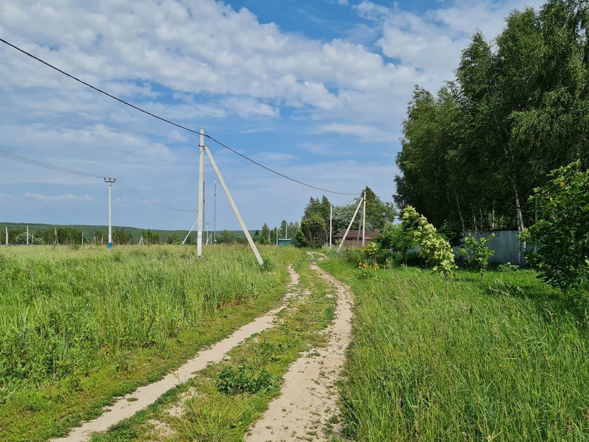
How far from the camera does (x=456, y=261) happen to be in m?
19.2

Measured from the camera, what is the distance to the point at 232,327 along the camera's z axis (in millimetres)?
7588

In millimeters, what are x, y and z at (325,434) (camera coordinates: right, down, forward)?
(304, 2089, 3426)

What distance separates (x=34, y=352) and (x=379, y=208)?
73.0 meters

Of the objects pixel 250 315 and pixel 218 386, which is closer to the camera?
pixel 218 386

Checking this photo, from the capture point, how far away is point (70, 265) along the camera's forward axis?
481 inches

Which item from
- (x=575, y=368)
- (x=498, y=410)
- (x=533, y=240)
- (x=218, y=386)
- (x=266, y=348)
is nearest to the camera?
(x=498, y=410)

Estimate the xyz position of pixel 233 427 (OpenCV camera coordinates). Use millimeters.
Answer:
(-609, 2067, 3500)

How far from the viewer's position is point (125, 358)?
5419 millimetres

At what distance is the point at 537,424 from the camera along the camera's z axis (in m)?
2.68

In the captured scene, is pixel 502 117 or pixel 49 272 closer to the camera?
pixel 49 272

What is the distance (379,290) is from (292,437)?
19.5 ft

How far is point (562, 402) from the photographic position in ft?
9.47

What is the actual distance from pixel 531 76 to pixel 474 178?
502 cm

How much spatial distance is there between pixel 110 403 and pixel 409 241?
1498 cm

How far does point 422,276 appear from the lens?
1120cm

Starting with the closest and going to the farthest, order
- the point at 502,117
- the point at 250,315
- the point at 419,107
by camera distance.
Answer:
the point at 250,315
the point at 502,117
the point at 419,107

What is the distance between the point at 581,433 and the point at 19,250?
25.2m

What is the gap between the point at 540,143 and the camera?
14823mm

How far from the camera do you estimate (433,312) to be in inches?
202

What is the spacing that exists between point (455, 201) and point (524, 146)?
9.06m

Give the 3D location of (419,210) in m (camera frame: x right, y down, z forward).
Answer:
(10.65, -0.89, 29.97)

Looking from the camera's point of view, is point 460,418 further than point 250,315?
No
